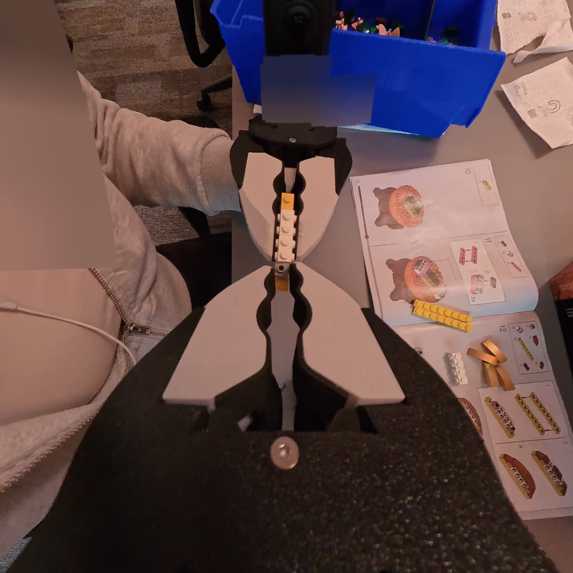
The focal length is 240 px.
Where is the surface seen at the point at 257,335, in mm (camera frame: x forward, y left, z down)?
(82, 10, 17)

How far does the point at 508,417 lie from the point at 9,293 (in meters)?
0.443

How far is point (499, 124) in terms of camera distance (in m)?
0.314

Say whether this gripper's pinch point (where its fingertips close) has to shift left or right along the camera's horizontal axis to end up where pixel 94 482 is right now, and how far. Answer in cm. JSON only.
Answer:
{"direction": "left", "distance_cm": 3.7}

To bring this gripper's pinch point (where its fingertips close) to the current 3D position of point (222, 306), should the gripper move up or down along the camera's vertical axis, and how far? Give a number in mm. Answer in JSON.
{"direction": "down", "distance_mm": 18}

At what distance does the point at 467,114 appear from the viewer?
0.266 m

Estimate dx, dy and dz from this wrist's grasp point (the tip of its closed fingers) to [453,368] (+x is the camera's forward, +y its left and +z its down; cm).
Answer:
(11.5, -18.2, 9.8)

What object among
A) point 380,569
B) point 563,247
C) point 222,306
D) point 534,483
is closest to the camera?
point 380,569

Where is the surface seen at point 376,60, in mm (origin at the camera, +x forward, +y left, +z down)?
(238, -89, -224)

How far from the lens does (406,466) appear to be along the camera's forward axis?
0.047 meters

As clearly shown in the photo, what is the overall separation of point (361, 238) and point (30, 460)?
0.334m

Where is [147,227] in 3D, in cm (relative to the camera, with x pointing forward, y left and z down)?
(107.3, 62.0, -26.2)

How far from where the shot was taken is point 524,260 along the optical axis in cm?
28.1

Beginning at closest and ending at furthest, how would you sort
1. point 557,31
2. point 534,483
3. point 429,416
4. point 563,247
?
point 429,416
point 534,483
point 563,247
point 557,31

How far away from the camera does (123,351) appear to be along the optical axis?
0.218 metres

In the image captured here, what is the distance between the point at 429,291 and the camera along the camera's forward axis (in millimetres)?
275

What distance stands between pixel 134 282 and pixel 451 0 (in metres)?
0.531

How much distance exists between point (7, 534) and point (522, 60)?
695mm

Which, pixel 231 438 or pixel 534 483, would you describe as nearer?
pixel 231 438

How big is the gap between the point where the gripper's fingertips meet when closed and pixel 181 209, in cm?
42.1

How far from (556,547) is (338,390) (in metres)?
0.367

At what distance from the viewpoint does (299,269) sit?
118 mm

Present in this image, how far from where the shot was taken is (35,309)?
0.536 feet

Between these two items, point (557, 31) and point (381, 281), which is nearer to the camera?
point (381, 281)

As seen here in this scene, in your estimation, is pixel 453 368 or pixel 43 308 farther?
pixel 453 368

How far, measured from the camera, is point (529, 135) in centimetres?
31.0

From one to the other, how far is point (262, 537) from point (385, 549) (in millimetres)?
20
